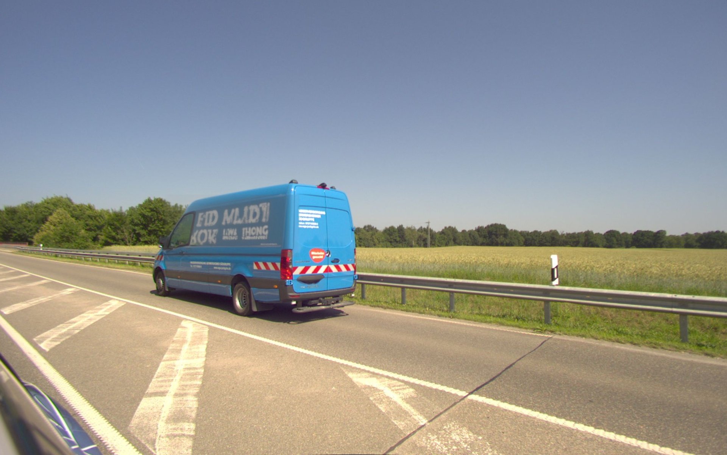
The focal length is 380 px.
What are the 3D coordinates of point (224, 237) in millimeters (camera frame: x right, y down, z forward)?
(-2871, 233, 8115)

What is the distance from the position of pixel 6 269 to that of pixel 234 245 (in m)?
5.40

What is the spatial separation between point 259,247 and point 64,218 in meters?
64.6

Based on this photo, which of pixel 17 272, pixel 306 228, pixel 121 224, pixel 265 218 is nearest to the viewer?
pixel 306 228

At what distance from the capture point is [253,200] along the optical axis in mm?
7525

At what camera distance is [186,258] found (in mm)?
9448

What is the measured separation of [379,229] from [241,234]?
2.80 metres

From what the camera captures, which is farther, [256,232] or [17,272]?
[17,272]

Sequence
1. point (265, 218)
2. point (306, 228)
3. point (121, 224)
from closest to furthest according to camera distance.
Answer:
1. point (306, 228)
2. point (265, 218)
3. point (121, 224)

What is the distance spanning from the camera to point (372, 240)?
7.33 metres

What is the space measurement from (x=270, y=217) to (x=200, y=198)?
9.86 feet

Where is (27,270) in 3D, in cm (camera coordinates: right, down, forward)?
(-727, 94, 832)

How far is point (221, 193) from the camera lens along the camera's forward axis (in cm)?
846

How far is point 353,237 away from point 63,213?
6643 centimetres

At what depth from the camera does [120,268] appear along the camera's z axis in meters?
9.72

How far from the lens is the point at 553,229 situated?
707 cm

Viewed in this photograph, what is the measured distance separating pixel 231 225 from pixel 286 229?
73.8 inches

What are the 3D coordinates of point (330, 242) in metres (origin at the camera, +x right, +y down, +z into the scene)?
(-0.47, 0.27, 6.53)

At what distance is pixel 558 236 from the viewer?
711cm

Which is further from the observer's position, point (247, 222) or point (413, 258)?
point (413, 258)

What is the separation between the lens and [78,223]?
5903 centimetres

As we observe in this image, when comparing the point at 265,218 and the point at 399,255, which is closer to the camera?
the point at 265,218

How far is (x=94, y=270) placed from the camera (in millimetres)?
8891
